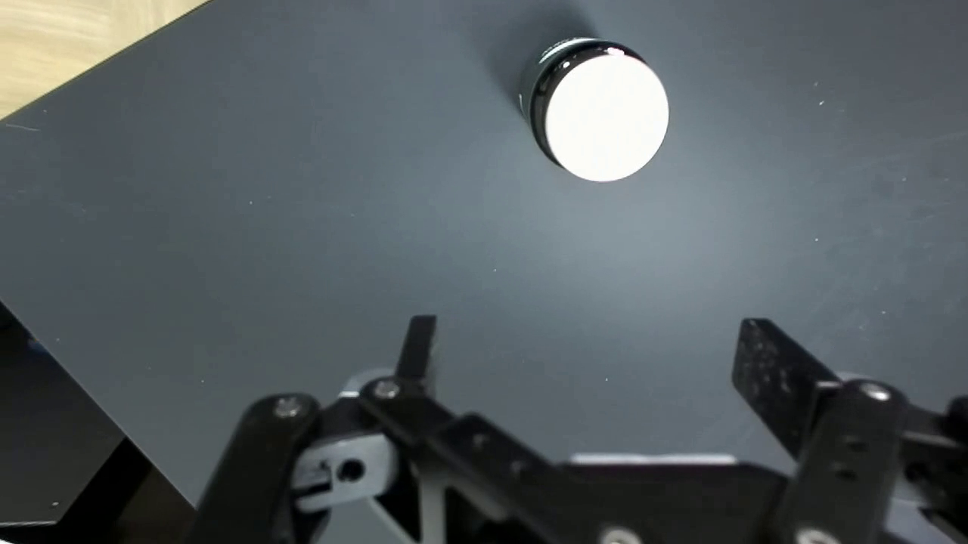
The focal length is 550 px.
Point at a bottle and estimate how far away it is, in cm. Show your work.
Position in the image: (605, 116)
Endpoints: (546, 156), (643, 59)
Size in the image = √((643 - 546)² + (156 - 59)²) = 137 px
Actual size ≈ 5.8 cm
Distance from the camera = focal length · actual size / size in the image = 550 · 5.8 / 137 = 23.3 cm
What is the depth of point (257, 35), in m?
0.34
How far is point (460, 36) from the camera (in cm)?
33.9
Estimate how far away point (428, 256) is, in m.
0.40
